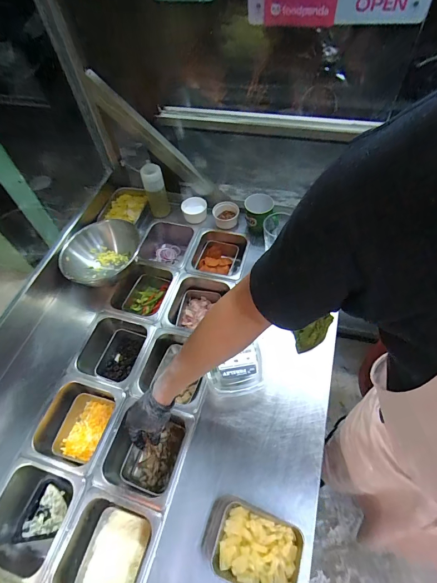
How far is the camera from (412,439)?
1.274ft

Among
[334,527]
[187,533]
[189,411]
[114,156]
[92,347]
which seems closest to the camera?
[187,533]

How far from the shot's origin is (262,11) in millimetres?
704

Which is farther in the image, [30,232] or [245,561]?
[30,232]

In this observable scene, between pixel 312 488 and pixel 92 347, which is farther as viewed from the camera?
pixel 92 347

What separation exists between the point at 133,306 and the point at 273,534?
61.7cm

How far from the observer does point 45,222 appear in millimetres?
1715

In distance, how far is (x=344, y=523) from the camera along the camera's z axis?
1197 mm

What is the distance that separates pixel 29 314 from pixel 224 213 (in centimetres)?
59.8

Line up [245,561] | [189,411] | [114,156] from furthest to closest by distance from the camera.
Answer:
[114,156]
[189,411]
[245,561]

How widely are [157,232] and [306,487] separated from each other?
2.503ft

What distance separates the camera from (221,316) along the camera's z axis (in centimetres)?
51.1

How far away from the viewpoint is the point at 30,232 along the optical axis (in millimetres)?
1671

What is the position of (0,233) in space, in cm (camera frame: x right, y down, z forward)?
(-105.6, -28.2, 154.9)

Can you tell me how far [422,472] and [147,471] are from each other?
0.534 meters

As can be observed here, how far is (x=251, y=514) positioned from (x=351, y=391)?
1072 mm

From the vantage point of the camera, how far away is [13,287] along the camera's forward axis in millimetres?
1781

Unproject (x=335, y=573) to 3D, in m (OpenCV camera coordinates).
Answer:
(0.410, 0.987, 1.120)

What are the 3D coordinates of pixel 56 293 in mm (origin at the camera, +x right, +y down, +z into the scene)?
(-432, 5, 852)

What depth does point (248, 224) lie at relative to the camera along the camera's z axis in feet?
3.063

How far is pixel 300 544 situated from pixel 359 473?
18.3cm

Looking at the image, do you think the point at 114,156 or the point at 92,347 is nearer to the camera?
the point at 92,347

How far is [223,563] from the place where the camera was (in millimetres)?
512
